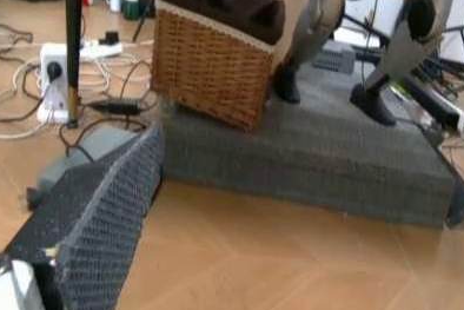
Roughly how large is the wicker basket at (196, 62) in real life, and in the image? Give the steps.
Real size ≈ 29.3 cm
Edges: (154, 45), (266, 90)
Size in the image = √((266 − 154)² + (90 − 45)²) = 121 px
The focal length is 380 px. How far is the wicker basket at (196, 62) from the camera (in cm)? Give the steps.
Depth = focal length × real size ÷ size in the image = 380 × 29.3 ÷ 121 = 92.0 cm
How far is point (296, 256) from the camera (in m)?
0.838
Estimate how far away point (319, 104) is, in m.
1.280
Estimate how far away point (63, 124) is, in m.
1.109
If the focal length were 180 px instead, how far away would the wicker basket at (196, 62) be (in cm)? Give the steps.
Depth = focal length × real size ÷ size in the image = 180 × 29.3 ÷ 121 = 43.6 cm
